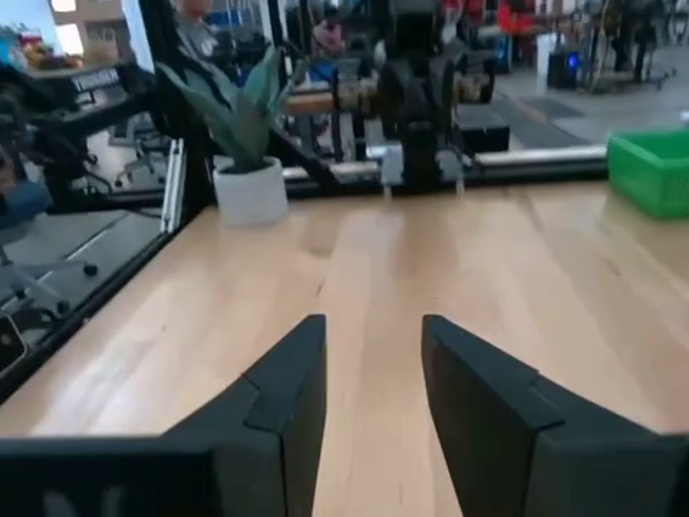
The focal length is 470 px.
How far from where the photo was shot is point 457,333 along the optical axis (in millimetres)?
91

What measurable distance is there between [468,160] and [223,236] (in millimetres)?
378

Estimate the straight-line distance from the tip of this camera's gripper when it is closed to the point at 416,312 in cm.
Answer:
28.7

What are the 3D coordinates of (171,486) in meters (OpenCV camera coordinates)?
(-0.013, 0.017, 0.034)

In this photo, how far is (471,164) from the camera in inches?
27.50

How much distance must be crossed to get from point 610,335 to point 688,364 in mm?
49

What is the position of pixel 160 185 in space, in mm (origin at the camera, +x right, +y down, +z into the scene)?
(-303, -119, 764)

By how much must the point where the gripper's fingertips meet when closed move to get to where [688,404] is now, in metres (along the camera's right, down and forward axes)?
(0.198, 0.069, 0.171)

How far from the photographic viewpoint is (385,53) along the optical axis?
0.58 meters

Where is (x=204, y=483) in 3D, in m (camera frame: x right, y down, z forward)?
(-0.010, 0.017, 0.034)

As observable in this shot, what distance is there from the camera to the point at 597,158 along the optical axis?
0.68 metres

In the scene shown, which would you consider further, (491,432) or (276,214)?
(276,214)

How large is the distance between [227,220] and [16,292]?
1882 millimetres

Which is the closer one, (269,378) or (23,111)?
(269,378)

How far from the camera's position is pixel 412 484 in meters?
0.24

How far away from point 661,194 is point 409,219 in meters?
0.28

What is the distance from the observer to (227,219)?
0.63 meters

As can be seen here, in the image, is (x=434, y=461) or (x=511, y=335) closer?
(x=434, y=461)

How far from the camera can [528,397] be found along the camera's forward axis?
66 mm

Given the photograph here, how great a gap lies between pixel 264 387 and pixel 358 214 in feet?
1.81

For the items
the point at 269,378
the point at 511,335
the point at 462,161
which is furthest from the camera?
the point at 462,161

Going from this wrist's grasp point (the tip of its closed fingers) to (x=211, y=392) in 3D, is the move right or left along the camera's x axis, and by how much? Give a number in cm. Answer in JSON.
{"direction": "left", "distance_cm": 10.3}

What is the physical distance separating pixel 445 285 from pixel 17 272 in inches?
86.66

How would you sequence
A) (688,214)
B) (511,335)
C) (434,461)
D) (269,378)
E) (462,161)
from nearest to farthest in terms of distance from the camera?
(269,378) → (434,461) → (511,335) → (688,214) → (462,161)

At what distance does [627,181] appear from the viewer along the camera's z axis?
582 millimetres

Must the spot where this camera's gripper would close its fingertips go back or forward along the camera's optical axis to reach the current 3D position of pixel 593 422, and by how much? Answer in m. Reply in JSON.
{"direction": "back", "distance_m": 0.050}

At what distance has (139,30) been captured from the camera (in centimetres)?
64.4
